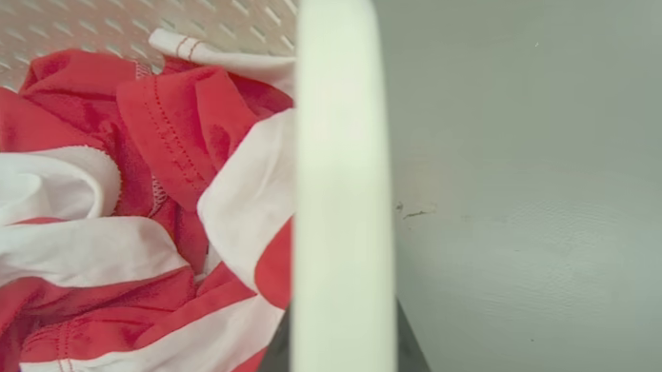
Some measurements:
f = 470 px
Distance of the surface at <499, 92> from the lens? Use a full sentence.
The distance between the lens and the surface at <499, 92> is 36.1 centimeters.
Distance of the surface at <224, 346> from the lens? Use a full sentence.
The distance between the lens and the surface at <224, 346> is 14.9 centimeters.
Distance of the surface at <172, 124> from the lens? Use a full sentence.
The distance between the lens and the surface at <172, 124> is 17.6 centimeters.
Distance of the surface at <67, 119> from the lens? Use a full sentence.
The distance between the lens and the surface at <67, 119> is 19.9 centimeters.
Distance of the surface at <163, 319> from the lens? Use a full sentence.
The distance between the lens and the surface at <163, 319> is 15.8 centimeters.
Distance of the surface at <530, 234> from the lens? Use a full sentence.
The distance between the lens and the surface at <530, 234> is 33.3 centimeters.
